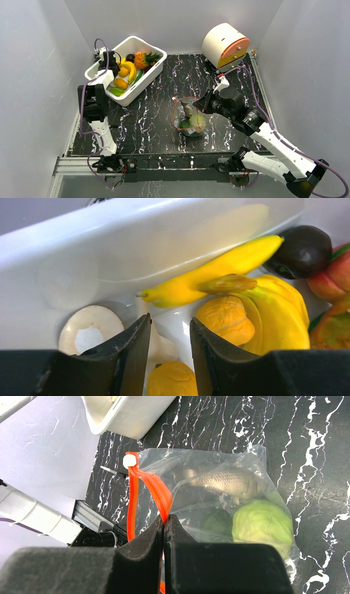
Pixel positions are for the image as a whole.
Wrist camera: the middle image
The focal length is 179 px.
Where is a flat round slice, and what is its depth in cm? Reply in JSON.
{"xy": [87, 329], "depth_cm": 19.1}
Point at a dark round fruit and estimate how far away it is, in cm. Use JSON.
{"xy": [302, 250], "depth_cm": 19.1}
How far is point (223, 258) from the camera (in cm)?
20.1
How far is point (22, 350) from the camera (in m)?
0.035
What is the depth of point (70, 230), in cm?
9.3
